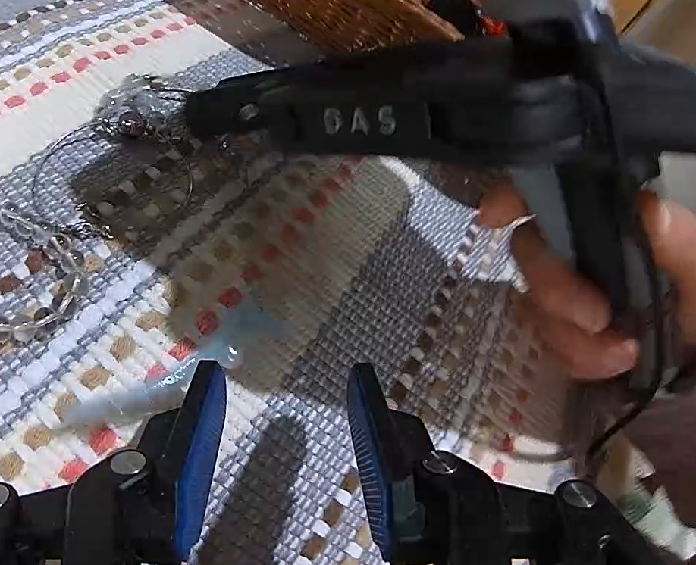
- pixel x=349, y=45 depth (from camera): 24.5 centimetres
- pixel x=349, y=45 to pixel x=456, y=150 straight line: 18.5 centimetres
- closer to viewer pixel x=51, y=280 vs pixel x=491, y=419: pixel x=51, y=280
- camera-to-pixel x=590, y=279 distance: 14.9 centimetres
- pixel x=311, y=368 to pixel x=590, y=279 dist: 10.3 centimetres
